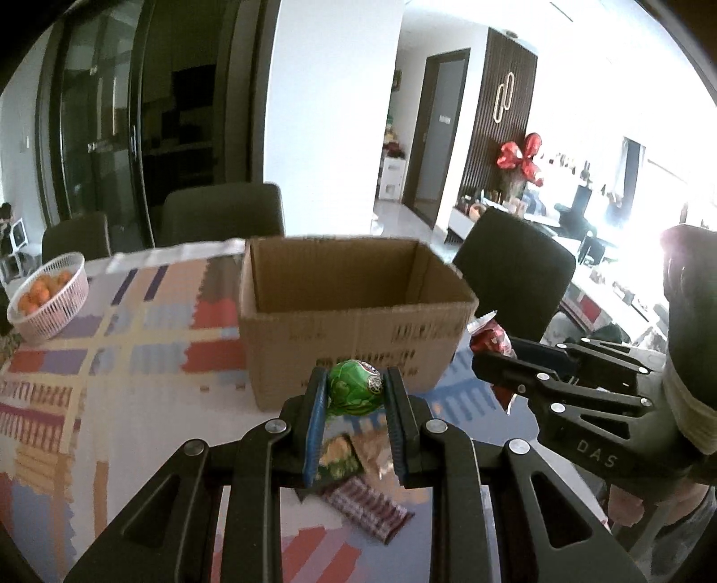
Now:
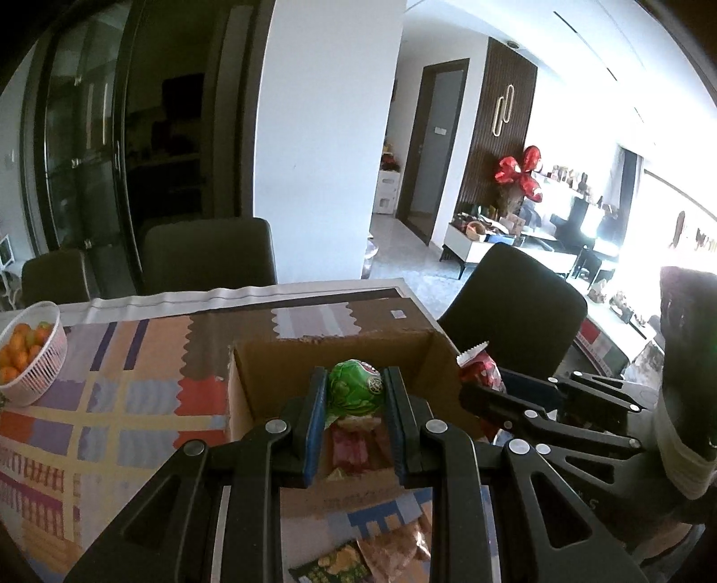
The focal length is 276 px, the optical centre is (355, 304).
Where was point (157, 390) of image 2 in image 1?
[174, 313]
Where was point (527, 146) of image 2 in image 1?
[528, 133]
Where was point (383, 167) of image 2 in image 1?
[389, 154]
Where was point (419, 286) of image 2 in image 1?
hidden
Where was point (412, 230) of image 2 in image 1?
[418, 215]
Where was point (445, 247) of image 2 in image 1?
[449, 230]
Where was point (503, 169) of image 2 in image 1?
[504, 154]
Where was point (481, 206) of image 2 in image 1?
[484, 190]
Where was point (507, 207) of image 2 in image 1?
[509, 192]
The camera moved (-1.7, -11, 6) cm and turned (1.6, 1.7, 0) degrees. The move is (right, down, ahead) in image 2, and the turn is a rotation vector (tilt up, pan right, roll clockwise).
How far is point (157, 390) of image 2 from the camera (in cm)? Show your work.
Same point in image 1: (174, 313)
Lens distortion: too large to triangulate
Depth by eye ≈ 33.8 cm
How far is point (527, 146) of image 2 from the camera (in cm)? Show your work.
Same point in image 1: (528, 133)
Lens distortion: too large to triangulate
Depth by eye ≈ 202.9 cm
